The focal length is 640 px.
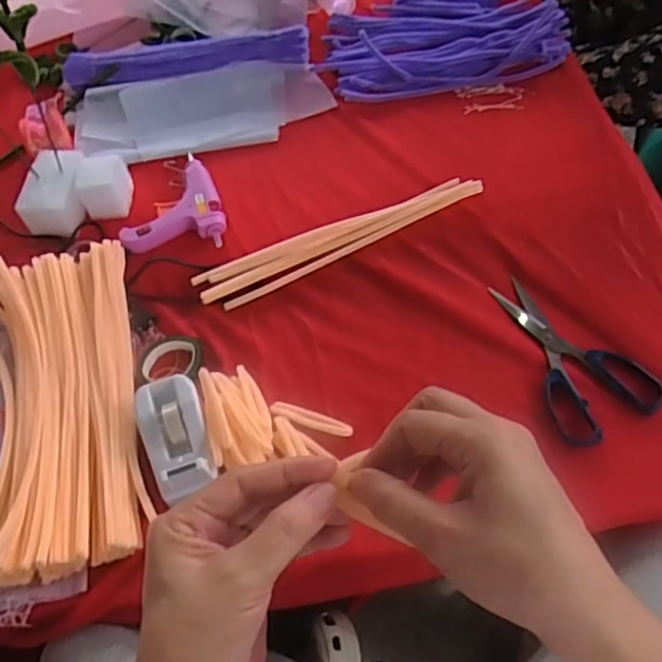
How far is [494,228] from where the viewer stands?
664mm

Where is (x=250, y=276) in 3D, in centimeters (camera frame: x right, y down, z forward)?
(-8.2, -5.5, 65.0)

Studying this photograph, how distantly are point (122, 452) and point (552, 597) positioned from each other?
15.41 inches

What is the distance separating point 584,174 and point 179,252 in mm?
442

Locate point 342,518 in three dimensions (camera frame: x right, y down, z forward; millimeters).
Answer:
(6, 95, 326)

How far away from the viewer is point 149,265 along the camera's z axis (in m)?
0.66

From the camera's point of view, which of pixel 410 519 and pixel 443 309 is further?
pixel 443 309

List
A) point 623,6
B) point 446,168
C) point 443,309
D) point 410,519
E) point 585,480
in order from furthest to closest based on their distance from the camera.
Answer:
point 623,6, point 446,168, point 443,309, point 585,480, point 410,519

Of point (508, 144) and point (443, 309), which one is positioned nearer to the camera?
point (443, 309)

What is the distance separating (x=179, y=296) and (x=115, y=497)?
0.693 feet

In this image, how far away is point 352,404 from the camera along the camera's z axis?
0.58m

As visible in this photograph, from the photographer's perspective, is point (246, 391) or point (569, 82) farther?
point (569, 82)

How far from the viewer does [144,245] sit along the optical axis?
65.9cm

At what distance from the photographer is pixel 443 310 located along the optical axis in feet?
2.05

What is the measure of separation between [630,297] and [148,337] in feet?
1.52

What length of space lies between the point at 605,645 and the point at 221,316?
1.527 feet

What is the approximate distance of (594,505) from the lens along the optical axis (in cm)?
52.1

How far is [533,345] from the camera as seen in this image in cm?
59.1

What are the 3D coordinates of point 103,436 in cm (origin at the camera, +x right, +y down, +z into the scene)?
(-19.5, 9.1, 54.9)

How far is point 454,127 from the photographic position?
2.456 feet

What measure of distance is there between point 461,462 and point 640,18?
3.028ft

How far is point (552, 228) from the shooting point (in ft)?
2.15

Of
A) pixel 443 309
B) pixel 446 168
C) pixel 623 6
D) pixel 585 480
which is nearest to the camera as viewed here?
pixel 585 480
